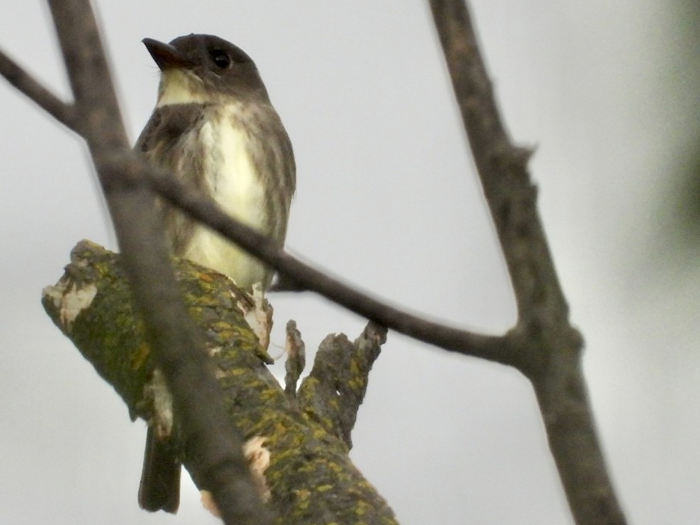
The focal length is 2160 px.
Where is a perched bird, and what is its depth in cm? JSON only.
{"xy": [226, 170], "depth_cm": 73.9}
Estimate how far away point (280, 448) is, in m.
0.542
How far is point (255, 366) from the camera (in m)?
0.579
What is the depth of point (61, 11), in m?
0.367
